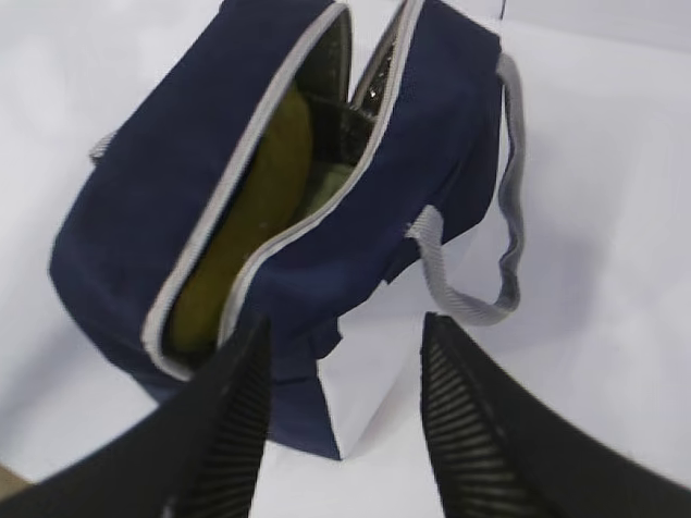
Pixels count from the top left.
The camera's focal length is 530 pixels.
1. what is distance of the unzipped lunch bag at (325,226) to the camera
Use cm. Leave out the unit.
24.7
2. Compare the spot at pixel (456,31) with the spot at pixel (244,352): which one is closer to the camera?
spot at pixel (244,352)
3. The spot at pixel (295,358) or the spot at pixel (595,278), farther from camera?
spot at pixel (595,278)
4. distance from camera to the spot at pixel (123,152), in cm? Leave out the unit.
23.1
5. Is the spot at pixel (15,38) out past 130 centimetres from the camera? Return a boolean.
False
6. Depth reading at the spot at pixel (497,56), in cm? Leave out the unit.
28.2
